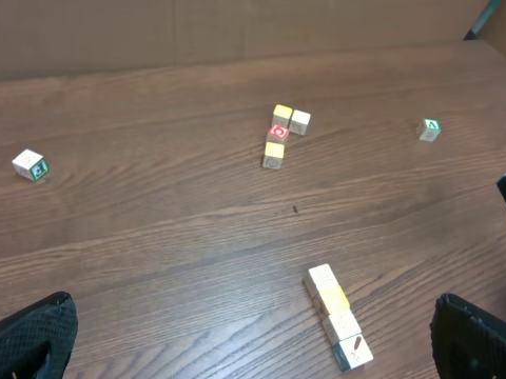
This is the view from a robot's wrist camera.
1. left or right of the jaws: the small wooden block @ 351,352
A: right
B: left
A
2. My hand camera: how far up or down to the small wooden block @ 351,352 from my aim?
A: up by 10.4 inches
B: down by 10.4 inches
B
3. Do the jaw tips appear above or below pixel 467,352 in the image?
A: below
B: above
B
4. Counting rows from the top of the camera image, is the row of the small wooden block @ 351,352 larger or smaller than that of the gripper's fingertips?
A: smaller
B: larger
B
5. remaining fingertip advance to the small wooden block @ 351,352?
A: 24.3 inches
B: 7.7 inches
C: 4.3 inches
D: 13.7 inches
B
